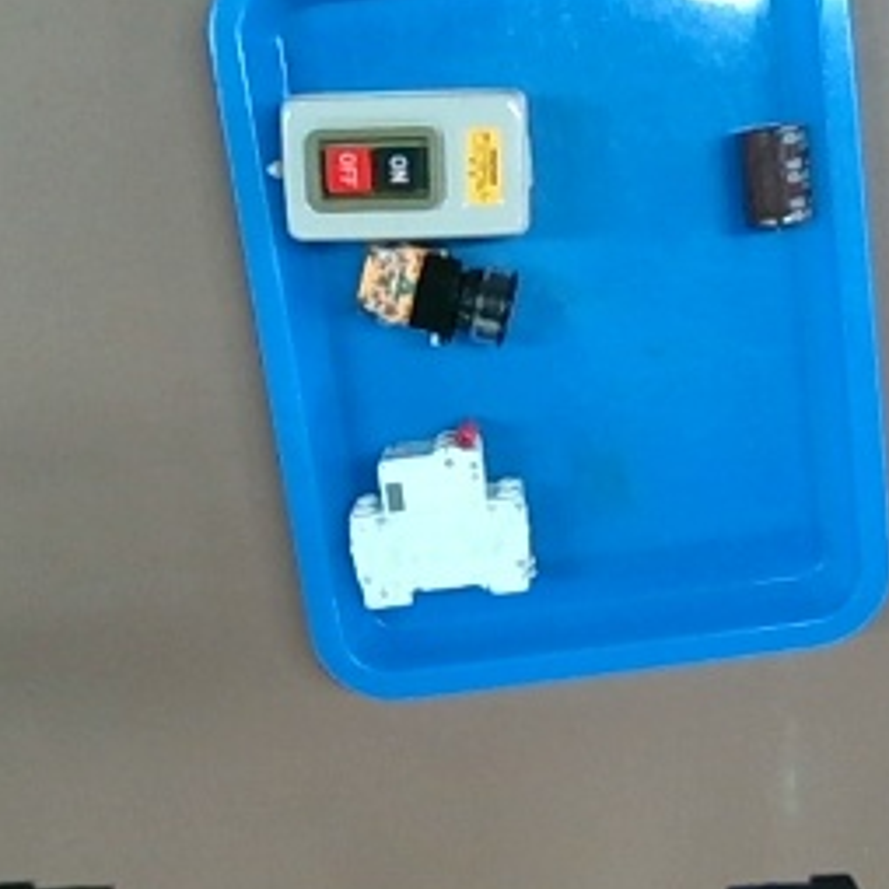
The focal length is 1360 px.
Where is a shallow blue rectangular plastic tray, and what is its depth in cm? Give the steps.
Position in the image: (680, 390)
Edge pixels: (259, 331), (869, 250)
Size in the image = √((869 − 259)² + (331 − 250)²) = 615 px
Actual size ≈ 26.4 cm
Distance from the camera = focal length × actual size ÷ size in the image = 1360 × 26.4 ÷ 615 = 58.4 cm
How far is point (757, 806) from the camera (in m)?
0.667
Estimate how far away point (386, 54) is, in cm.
58.6
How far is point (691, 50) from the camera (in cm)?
58.6
